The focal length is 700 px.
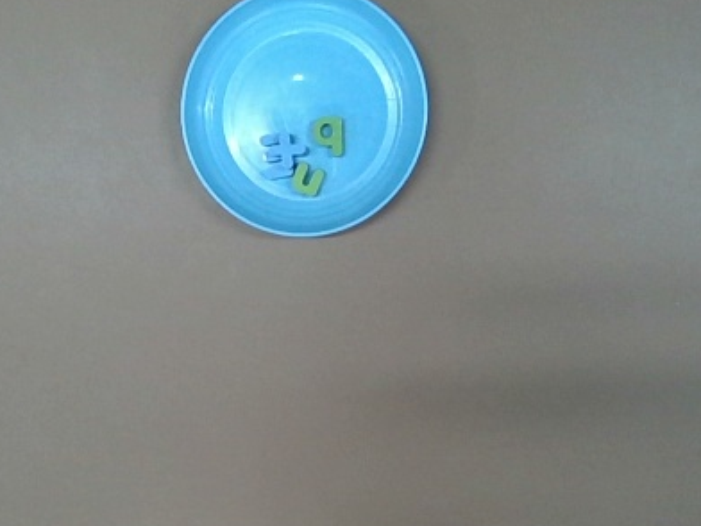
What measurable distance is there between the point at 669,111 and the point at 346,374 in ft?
1.125

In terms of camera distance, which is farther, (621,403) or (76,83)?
(621,403)

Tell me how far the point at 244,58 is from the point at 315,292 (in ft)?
0.668

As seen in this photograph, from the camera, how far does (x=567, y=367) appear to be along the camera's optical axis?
2.023 ft

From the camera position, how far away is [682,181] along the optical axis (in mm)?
609

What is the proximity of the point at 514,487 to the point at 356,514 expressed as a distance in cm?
14.3

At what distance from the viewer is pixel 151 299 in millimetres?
599

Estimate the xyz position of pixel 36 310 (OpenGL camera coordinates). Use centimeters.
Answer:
(-28.2, -4.2, -59.5)

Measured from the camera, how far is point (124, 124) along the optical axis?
0.587 meters

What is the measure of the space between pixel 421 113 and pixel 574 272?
18.9 centimetres

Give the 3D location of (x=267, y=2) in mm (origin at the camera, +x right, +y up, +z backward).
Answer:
(-68, 207, -569)

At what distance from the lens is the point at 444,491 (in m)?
0.621

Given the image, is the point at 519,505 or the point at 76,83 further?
the point at 519,505

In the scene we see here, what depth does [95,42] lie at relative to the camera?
58.2cm

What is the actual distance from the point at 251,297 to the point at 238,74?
0.187 metres

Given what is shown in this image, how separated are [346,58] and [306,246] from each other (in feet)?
0.514

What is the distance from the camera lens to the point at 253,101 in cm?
58.5

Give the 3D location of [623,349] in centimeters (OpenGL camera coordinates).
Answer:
(23.3, -7.6, -61.8)

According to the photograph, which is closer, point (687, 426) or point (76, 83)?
point (76, 83)

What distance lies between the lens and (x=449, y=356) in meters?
0.612

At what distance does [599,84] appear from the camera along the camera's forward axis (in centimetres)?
60.1
